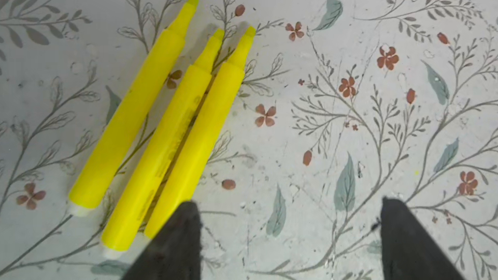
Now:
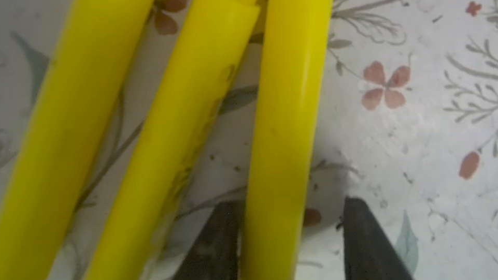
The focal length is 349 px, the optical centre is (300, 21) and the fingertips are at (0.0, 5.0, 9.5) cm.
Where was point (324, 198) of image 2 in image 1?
[237, 173]
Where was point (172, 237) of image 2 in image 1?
[159, 194]
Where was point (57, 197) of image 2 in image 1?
[107, 170]
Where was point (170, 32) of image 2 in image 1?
[172, 87]
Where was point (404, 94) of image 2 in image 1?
[274, 119]
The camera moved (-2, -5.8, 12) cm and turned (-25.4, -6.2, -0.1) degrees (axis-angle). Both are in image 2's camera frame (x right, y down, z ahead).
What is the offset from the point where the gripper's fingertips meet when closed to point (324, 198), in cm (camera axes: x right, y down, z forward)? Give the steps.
Same point in image 1: (237, 173)
Lens distortion: small
Corrected for the turn = (237, 173) rotated by (25.4, 6.2, 0.1) degrees = (279, 9)
Disparity in y = 9 − 198 = -189 px
Pixels from centre = 9 − 21 = -12 px
Depth = (focal length × move down − pixels from centre × move ahead) / disparity = (349 × (-5.8) − (-12) × 12) / (-189) = (-2024.2 − (-144)) / (-189) = -1880.2 / (-189) = 9.9 cm
Right of the camera ≈ 0.7 cm
Down from the camera ≈ 4.7 cm
From the fingertips = (right, down, depth) − fingertips = (0.7, 4.7, 9.9) − (0.0, 5.0, 9.5) = (0.7, -0.3, 0.4) cm
Between the fingers? maybe
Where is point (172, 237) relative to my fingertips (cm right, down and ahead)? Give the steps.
Same point in image 1: (159, 194)
Lens distortion: small
Corrected for the turn = (159, 194) rotated by (25.4, 6.2, 0.1) degrees = (213, 24)
Disparity in y = 24 − 237 = -213 px
Pixels from centre = 24 − 21 = 3 px
Depth = (focal length × move down − pixels from centre × move ahead) / disparity = (349 × (-5.8) − 3 × 12) / (-213) = (-2024.2 − 36) / (-213) = -2060.2 / (-213) = 9.7 cm
Right of the camera ≈ -3.5 cm
Down from the camera ≈ 5.6 cm
From the fingertips = (right, down, depth) − fingertips = (-3.5, 5.6, 9.7) − (0.0, 5.0, 9.5) = (-3.5, 0.6, 0.2) cm
Between the fingers? maybe
